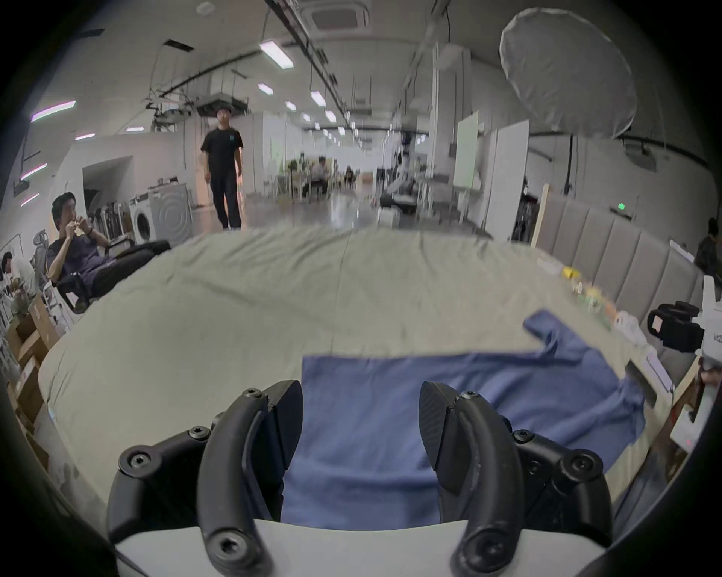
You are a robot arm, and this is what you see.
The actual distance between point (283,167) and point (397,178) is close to 4.36 metres.
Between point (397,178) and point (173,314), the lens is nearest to point (173,314).
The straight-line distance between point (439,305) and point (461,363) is 0.17 metres.
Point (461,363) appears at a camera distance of 0.31 metres.
